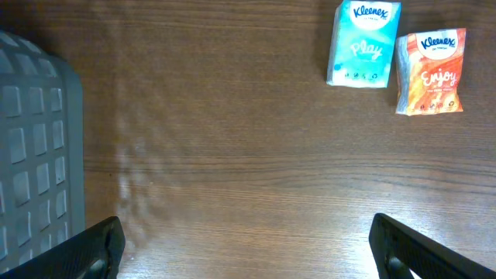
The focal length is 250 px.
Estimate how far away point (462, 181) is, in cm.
27.2
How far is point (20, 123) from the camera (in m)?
0.205
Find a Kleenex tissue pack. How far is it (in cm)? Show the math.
Pixel: (366, 19)
Endpoints: (331, 39), (393, 47)
Span in pixels = sqrt((393 - 331)**2 + (47 - 39)**2) = 63 px
True span ~ 5.5 cm
Depth = focal length * true span / span in pixels = 250 * 5.5 / 63 = 21.8 cm
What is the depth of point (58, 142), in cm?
25.7
